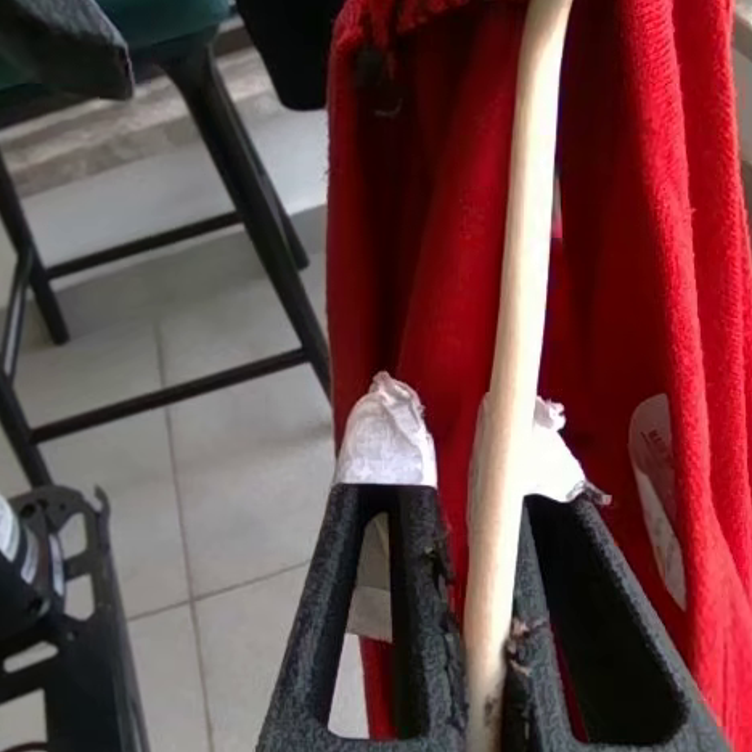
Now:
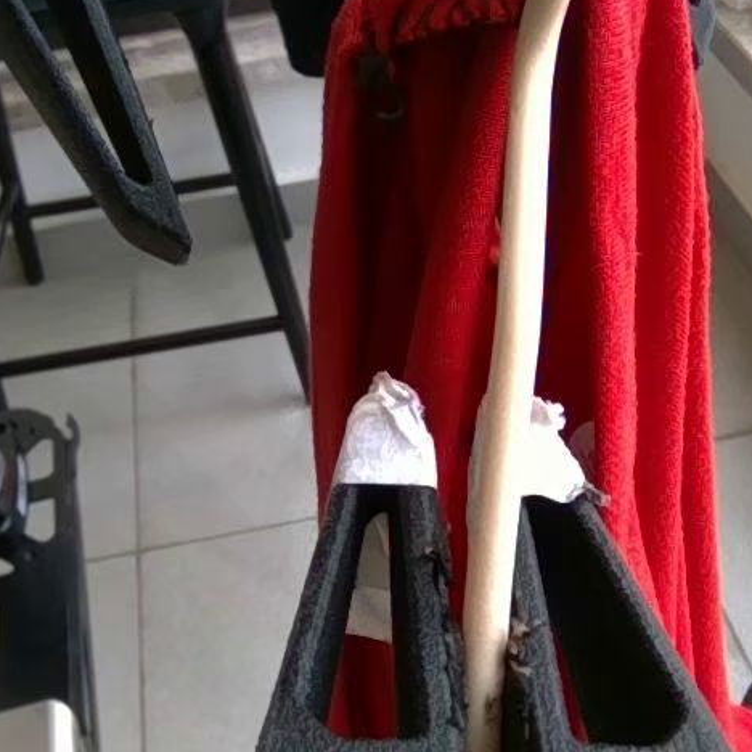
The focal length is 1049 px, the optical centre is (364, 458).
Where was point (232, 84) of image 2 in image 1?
[227, 123]
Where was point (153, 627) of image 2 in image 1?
[214, 674]
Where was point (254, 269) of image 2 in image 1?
[273, 302]
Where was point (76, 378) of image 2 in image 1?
[111, 433]
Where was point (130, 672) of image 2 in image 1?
[196, 724]
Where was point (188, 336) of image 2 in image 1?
[216, 379]
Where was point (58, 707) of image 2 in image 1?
out of view
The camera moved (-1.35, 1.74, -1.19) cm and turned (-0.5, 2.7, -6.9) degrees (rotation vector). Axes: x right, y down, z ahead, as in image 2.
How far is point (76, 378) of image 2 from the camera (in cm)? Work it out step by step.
Same point in image 1: (111, 433)
Lens distortion: small
Without the rotation = (111, 433) rotated by (0.5, -2.7, 6.9) degrees = (64, 390)
Shift in x = 64 − 76 = -12 px
Pixels from centre = 64 − 364 = -300 px
Depth = (focal length × move right − pixels from centre × move ahead) / shift = (1049 × (-1.35) − (-300) × (-1.19)) / (-12) = (-1416.15 − 357) / (-12) = -1773.15 / (-12) = 147.8 cm
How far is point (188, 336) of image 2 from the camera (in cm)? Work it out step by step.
Same point in image 1: (216, 379)
Lens distortion: small
Without the rotation = (216, 379) rotated by (0.5, -2.7, 6.9) degrees = (176, 349)
Shift in y = 349 − 336 = 13 px
Pixels from centre = 349 − 458 = -109 px
Depth = (focal length × move down − pixels from centre × move ahead) / shift = (1049 × 1.74 − (-109) × (-1.19)) / 13 = (1825.26 − 129.71) / 13 = 1695.55 / 13 = 130.4 cm
